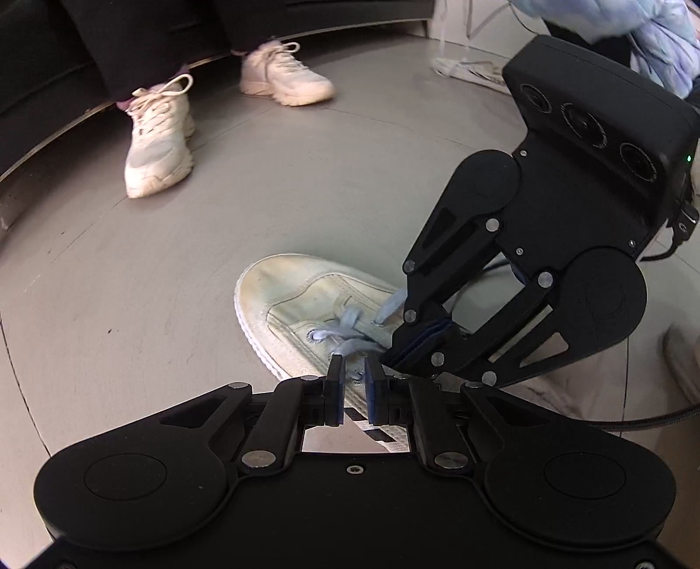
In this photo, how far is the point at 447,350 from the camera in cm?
15.2

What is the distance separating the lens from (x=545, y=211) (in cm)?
13.1

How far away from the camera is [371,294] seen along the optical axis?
0.214 meters

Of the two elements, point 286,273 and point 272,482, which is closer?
point 272,482

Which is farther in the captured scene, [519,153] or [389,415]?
[519,153]

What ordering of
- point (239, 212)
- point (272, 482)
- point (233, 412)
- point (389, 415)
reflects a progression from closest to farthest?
point (272, 482), point (233, 412), point (389, 415), point (239, 212)

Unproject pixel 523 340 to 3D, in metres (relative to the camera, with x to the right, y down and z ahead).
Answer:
(0.071, 0.022, 0.127)

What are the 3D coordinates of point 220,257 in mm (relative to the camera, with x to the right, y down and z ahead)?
(-125, -29, 279)

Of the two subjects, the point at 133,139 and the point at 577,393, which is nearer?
the point at 577,393

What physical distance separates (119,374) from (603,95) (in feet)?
1.072

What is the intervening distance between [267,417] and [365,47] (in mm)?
1188

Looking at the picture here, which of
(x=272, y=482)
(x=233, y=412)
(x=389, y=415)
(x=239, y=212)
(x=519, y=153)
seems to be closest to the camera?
(x=272, y=482)

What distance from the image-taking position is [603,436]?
0.056 metres

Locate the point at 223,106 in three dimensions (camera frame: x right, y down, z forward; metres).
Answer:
(-0.261, -0.356, 0.528)

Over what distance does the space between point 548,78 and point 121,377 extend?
1.031ft

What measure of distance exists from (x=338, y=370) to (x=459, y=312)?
14.9 centimetres

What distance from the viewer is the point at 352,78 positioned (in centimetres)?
63.0

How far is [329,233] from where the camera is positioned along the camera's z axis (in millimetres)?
301

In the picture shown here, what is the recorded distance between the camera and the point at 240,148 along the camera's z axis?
40.9 centimetres

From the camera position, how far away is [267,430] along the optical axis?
74 mm

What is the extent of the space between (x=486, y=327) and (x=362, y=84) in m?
0.646

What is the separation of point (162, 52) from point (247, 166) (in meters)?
0.230

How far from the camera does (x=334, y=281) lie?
22.3cm
